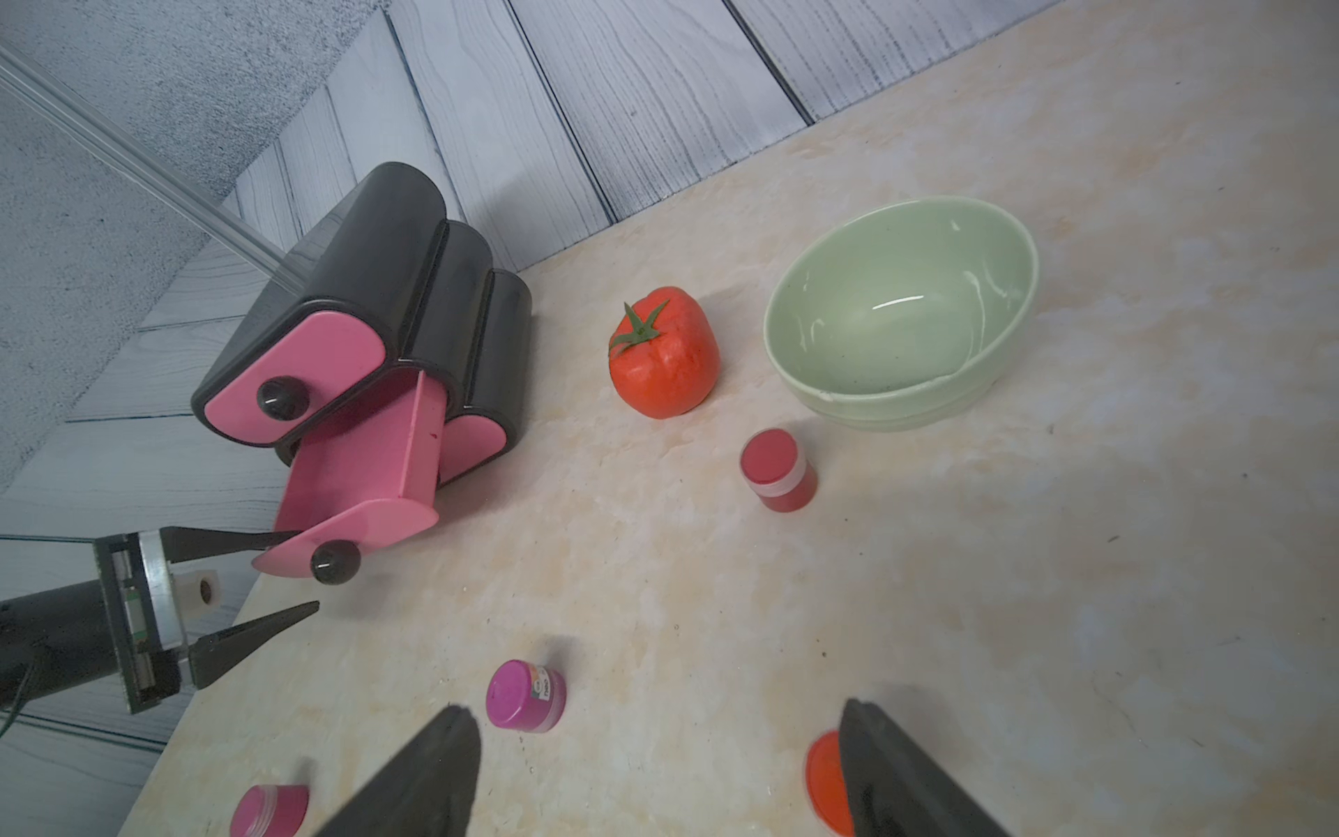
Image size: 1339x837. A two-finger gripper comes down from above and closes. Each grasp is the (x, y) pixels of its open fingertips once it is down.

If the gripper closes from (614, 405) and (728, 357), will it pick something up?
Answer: Yes

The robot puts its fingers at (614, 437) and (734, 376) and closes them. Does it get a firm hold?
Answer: No

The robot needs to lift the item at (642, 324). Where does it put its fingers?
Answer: [[613, 403], [716, 310]]

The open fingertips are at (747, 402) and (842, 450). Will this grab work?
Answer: No

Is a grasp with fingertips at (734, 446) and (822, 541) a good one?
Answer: Yes

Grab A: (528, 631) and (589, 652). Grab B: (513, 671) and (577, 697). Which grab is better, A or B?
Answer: B

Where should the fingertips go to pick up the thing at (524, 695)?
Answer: [[524, 755], [551, 647]]

